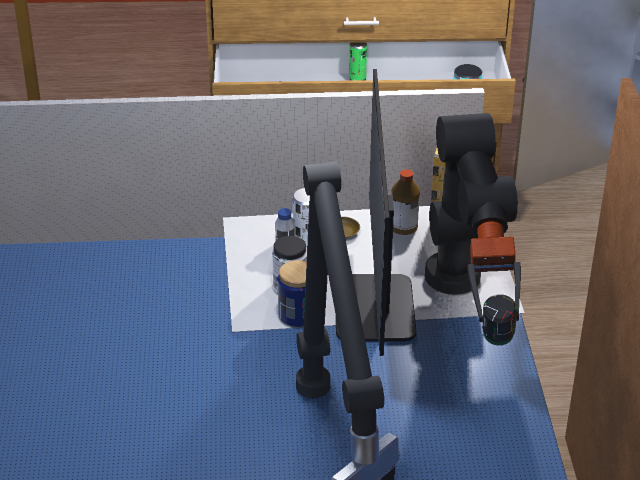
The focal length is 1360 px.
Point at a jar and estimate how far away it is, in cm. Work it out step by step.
Location: (292, 293)
Edge pixels: (289, 325), (292, 261)
Span in pixels = sqrt((292 - 289)^2 + (325 - 261)^2) = 64 px
Actual span: about 13.7 cm
Distance from the camera = focal length * actual span / span in pixels = 1360 * 13.7 / 64 = 291.1 cm
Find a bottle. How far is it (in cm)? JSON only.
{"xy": [405, 204], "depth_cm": 310.7}
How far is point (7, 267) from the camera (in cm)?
305.5
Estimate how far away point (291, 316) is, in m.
2.871
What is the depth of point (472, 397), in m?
2.724
